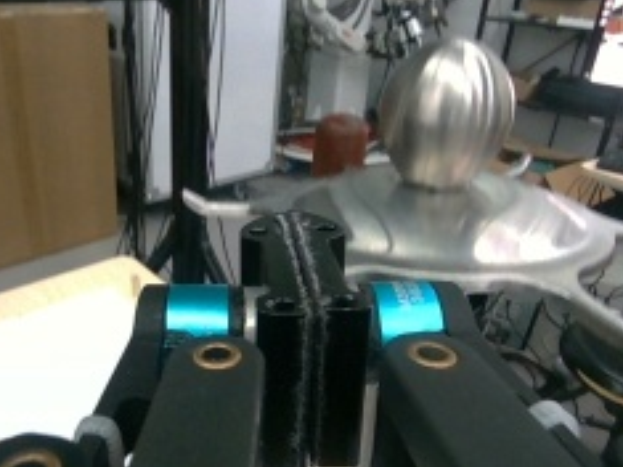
What's the camera's distance to point (218, 165)? Round it. -> About 9 feet
What's the camera's distance to point (563, 3)? Round it. -> About 10 feet
What's the camera's distance to point (621, 157)? Round it. -> About 5 feet
What's the camera's distance to point (49, 224)? Round it. -> About 7 feet
Compared with point (308, 330), is point (449, 460) closer to the camera? -> Yes
Give me the direct distance from point (449, 460) to point (49, 224). Round it. -> About 7 feet
